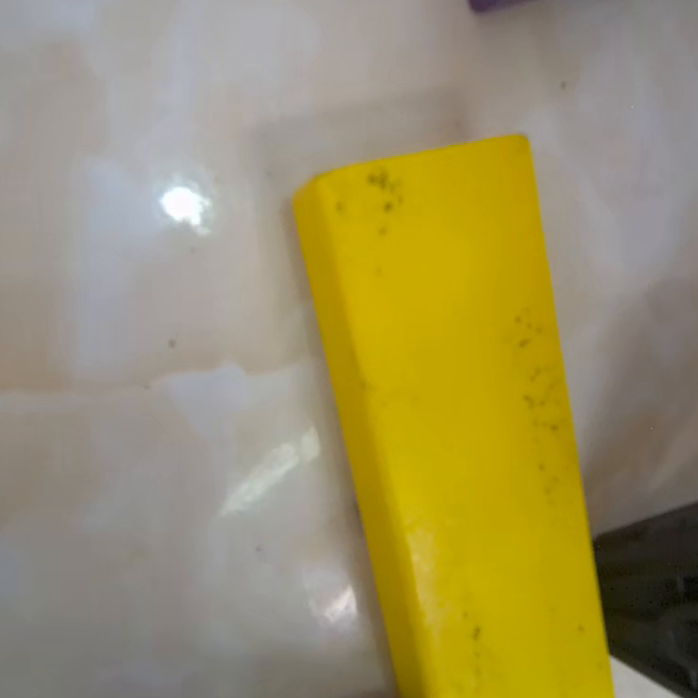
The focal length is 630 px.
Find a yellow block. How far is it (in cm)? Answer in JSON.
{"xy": [458, 463], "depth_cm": 8.0}
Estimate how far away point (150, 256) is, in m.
0.080
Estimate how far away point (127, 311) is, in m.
0.079
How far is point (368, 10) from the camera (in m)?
0.087
